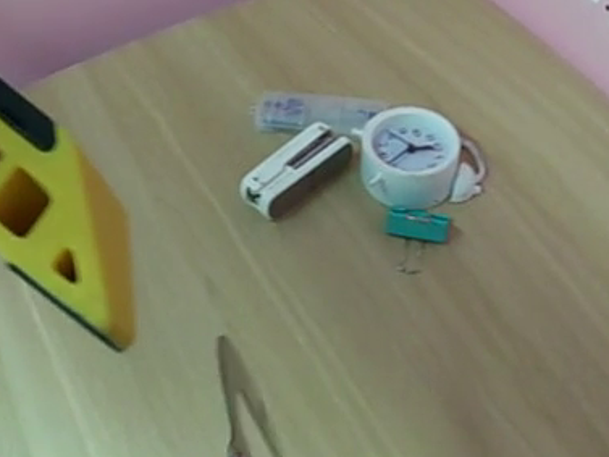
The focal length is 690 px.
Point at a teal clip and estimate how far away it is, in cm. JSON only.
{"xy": [419, 223], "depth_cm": 54.5}
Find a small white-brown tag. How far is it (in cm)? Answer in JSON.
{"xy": [294, 170], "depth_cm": 58.1}
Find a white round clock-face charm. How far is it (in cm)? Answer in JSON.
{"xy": [411, 155], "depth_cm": 56.8}
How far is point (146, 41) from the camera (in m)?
0.774
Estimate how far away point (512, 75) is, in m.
0.669
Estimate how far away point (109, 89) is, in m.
0.726
